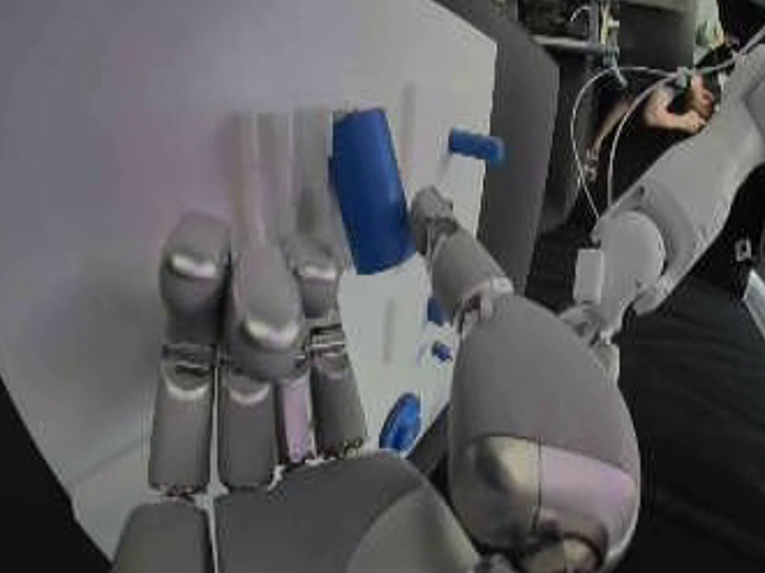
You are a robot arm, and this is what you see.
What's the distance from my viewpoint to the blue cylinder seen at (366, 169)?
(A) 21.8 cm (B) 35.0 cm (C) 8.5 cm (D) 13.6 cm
D
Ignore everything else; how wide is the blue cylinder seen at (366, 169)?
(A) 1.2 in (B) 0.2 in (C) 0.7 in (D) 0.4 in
A
